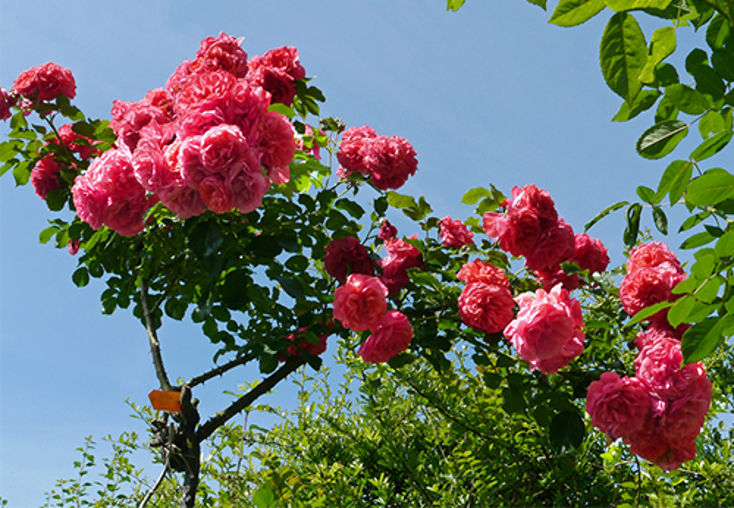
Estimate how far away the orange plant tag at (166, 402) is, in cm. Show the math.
Opposite edges: (148, 398), (180, 400)
Physical span ≈ 11.9 cm
Span in the image = sqrt((180 - 148)^2 + (400 - 398)^2) = 32 px
Focal length ≈ 590 px
Distance = focal length * physical span / span in the image = 590 * 11.9 / 32 = 219.4 cm
